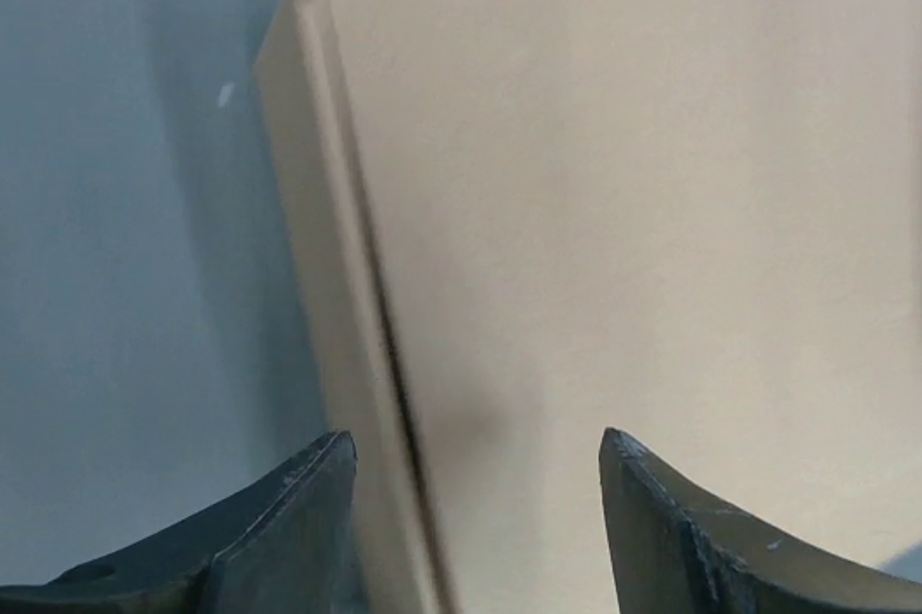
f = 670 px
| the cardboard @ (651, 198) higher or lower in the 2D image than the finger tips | higher |
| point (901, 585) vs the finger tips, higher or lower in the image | lower |
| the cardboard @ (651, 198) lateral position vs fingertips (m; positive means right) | +0.050 |
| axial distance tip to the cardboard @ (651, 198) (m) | 0.079 |
